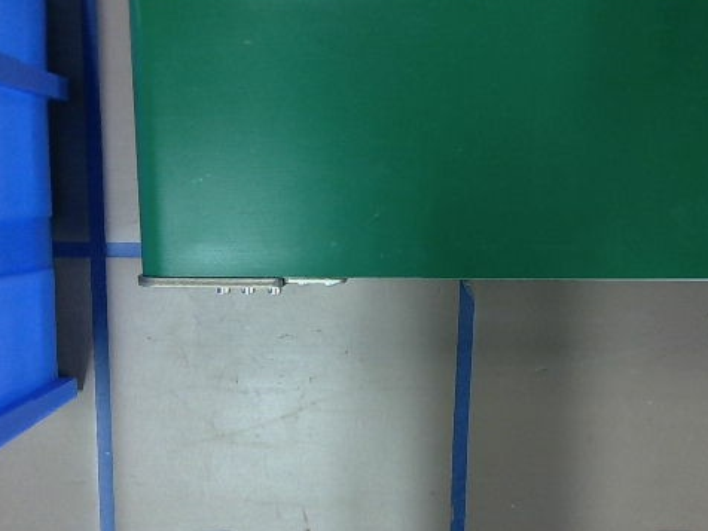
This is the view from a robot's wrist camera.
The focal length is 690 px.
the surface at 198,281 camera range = 38.5 cm
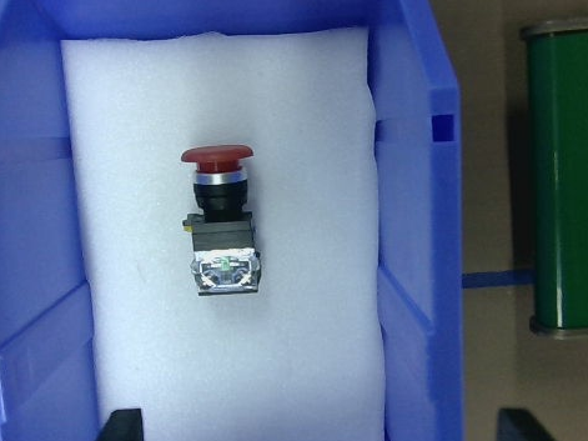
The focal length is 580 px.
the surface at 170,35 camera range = 31.8 cm
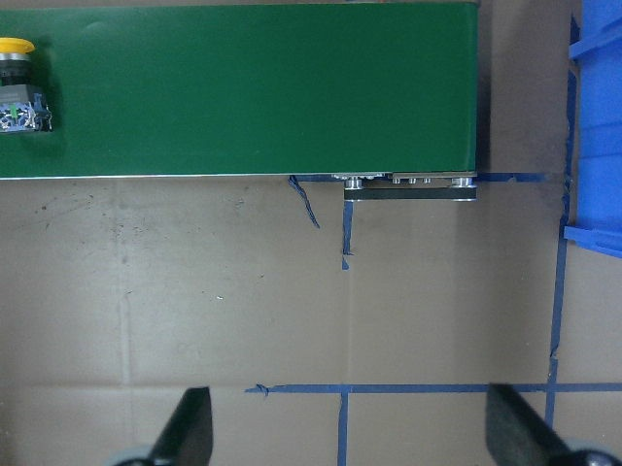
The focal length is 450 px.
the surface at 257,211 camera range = 49.3 cm
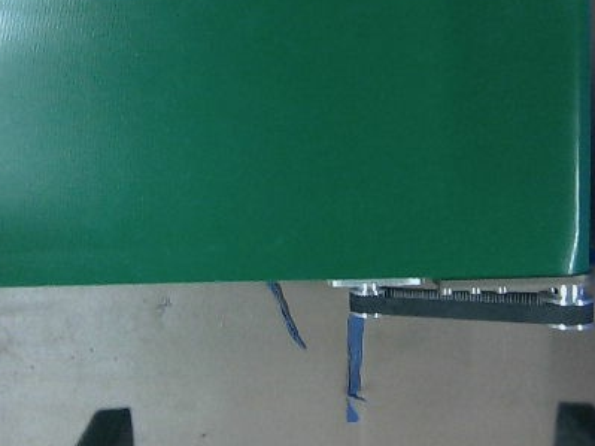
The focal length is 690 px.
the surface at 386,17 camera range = 33.8 cm
